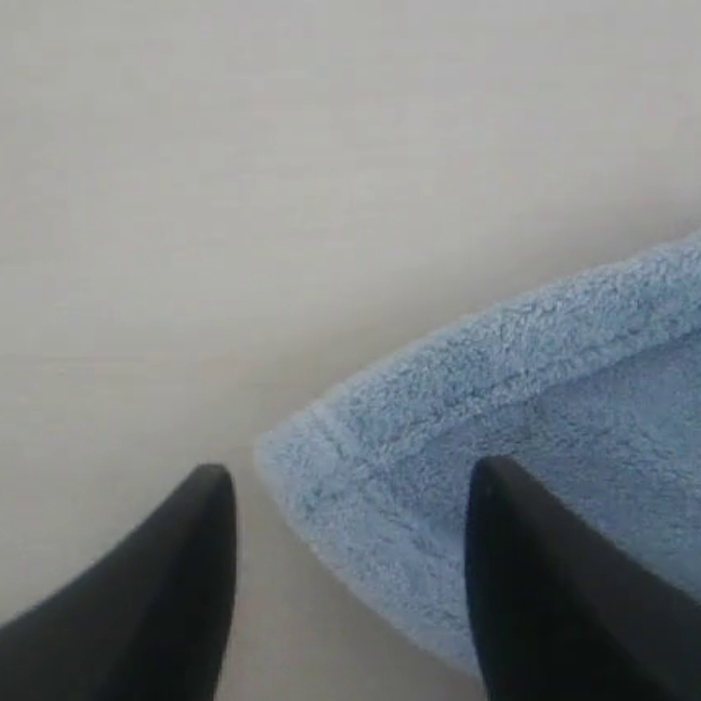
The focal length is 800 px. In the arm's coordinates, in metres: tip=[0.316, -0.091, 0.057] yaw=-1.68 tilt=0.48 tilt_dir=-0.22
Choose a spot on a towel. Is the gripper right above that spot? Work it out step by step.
Towel: pixel (683, 387)
Going straight down, the gripper lands at: (345, 518)
Gap right in the picture ≈ 0.078 m
Gap up in the picture ≈ 0.029 m
Picture right, in the arm's axes = (cos(yaw), sin(yaw)) = (cos(-1.68), sin(-1.68)) = (-0.109, -0.994)
Picture up, in the arm's axes = (-sin(yaw), cos(yaw)) = (0.994, -0.109)
Move = gap right × picture right + gap up × picture up = 0.078 × (-0.109, -0.994) + 0.029 × (0.994, -0.109) = (0.020, -0.081) m
New position = tip + move = (0.316, -0.091) + (0.020, -0.081) = (0.336, -0.172) m
Distance to move = √(0.020² + (-0.081)²) = 0.083 m
Lined up (within 0.02 m)? 0.083 ≥ 0.02, so no
